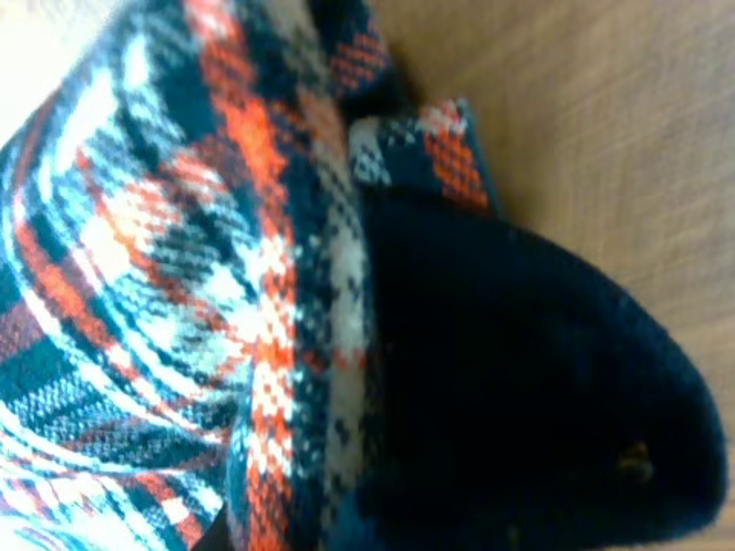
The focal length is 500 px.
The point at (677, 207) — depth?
65 mm
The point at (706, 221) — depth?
65 mm
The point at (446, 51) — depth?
65 mm
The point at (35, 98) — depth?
95 mm
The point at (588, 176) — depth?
67 mm
